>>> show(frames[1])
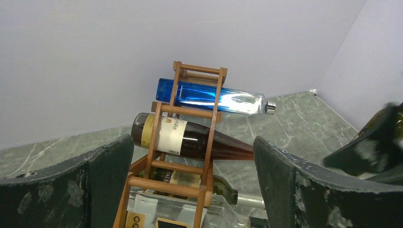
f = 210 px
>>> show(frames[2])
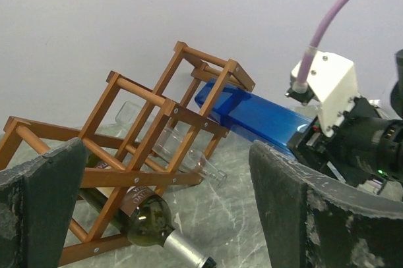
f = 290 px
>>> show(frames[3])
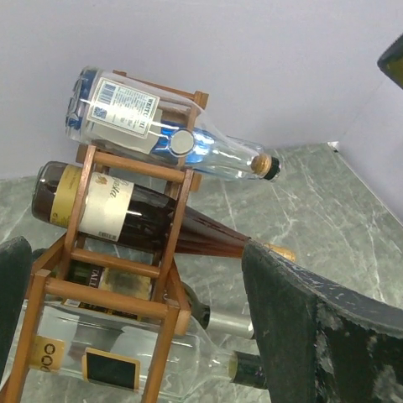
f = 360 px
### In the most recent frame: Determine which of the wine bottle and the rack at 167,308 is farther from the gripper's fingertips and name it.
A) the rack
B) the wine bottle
B

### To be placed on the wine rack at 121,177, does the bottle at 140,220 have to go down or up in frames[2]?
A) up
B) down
A

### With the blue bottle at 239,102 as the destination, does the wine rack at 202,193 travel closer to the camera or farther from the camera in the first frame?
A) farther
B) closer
A

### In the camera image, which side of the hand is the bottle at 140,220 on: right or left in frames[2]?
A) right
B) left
B

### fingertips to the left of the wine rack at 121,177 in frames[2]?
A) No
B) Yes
A

